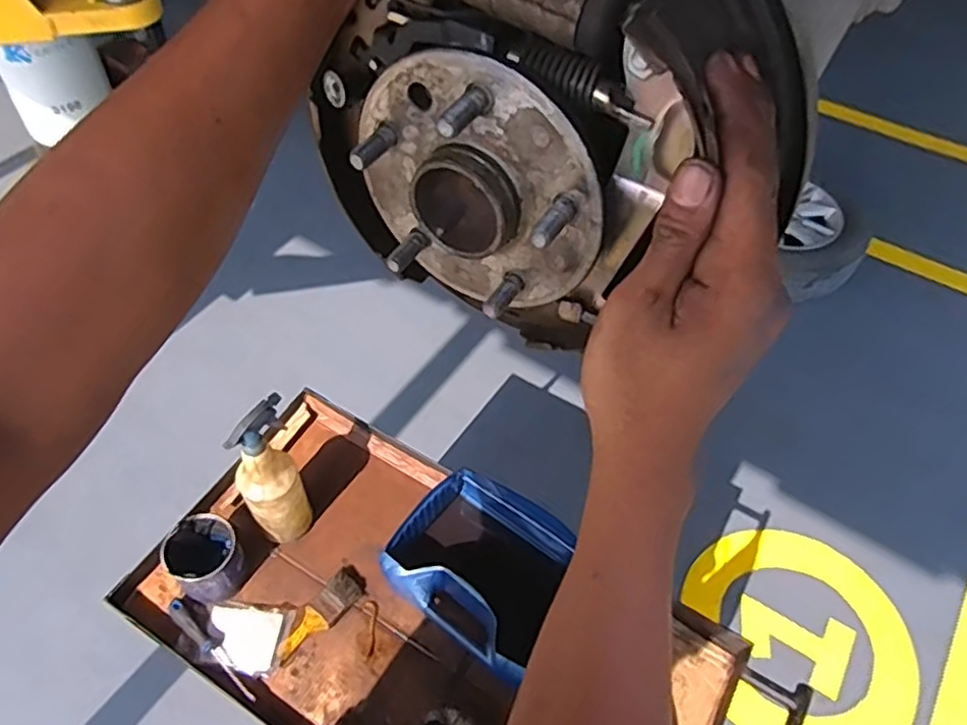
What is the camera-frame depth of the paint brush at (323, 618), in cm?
97.4
